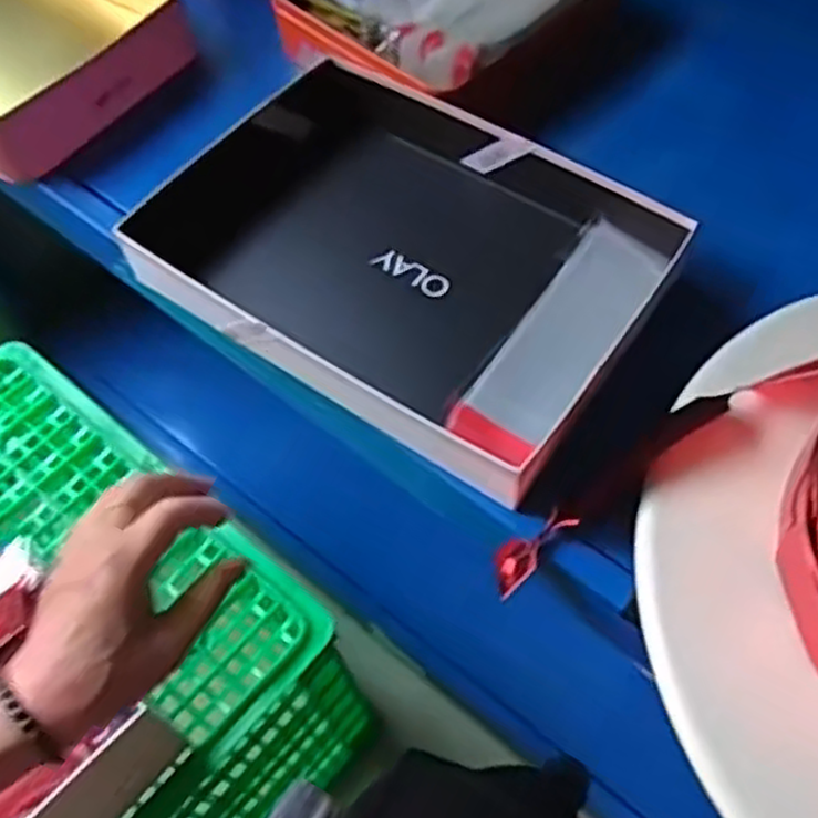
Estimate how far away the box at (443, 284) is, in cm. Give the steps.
Edges: (219, 137), (608, 376)
Real span ≈ 30.5 cm
Span in pixels = √((608 − 219)² + (376 − 137)²) = 457 px
Focal length ≈ 850 px
Distance from the camera = focal length × real span / span in pixels = 850 × 30.5 / 457 = 56.7 cm
